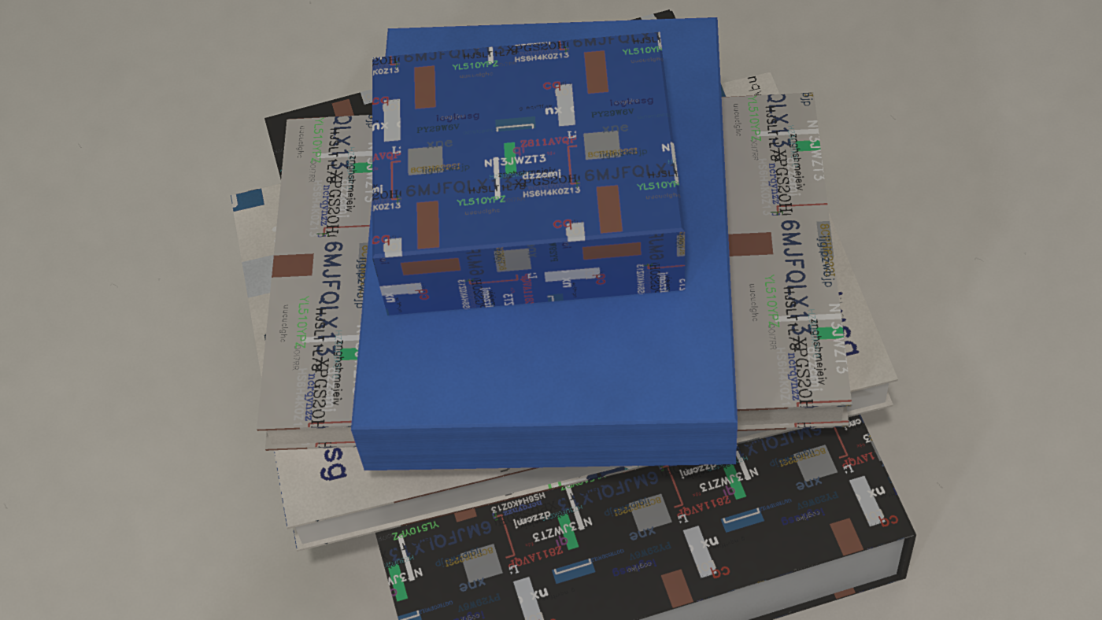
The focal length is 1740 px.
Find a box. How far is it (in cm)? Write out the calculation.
Pixel: (524, 175)
Endpoints: (372, 186), (675, 160)
Span in the image = sqrt((675 - 372)**2 + (186 - 160)**2) = 304 px
True span ~ 8.6 cm
Distance = focal length * true span / span in the image = 1740 * 8.6 / 304 = 49.2 cm
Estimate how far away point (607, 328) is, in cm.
49.9
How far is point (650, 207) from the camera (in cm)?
48.4
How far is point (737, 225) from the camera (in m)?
0.548
